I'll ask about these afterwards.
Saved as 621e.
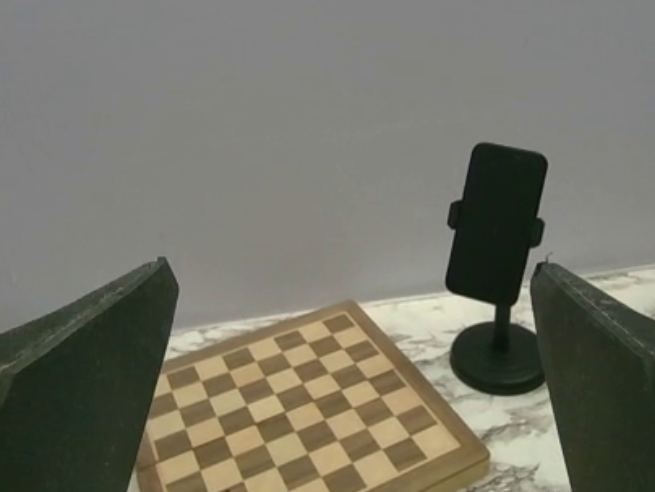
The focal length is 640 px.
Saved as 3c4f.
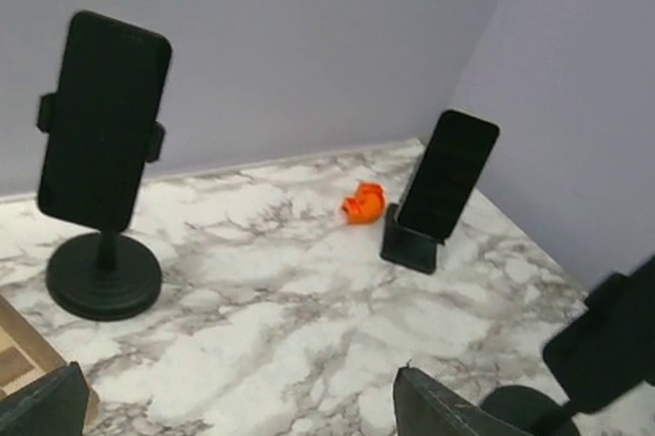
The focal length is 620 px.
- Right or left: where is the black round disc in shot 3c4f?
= left
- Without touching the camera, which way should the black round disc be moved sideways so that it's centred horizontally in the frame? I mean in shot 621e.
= left
